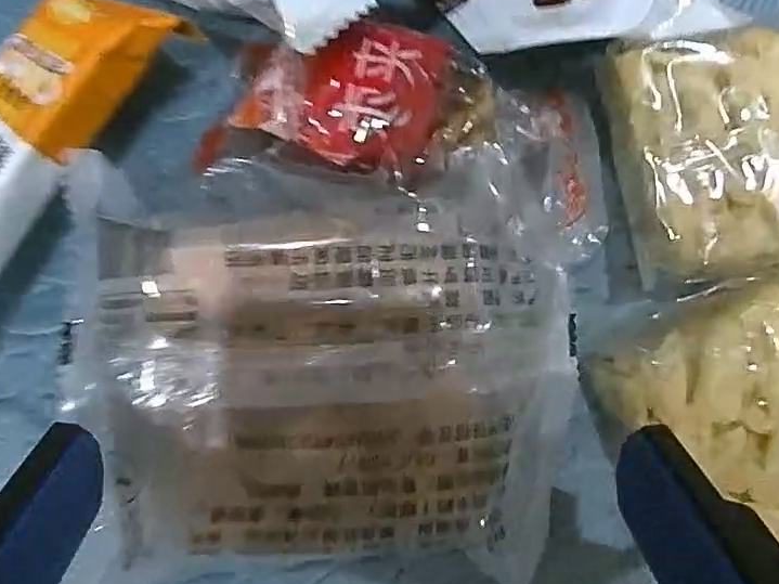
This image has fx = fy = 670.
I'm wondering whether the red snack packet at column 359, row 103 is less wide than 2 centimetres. no
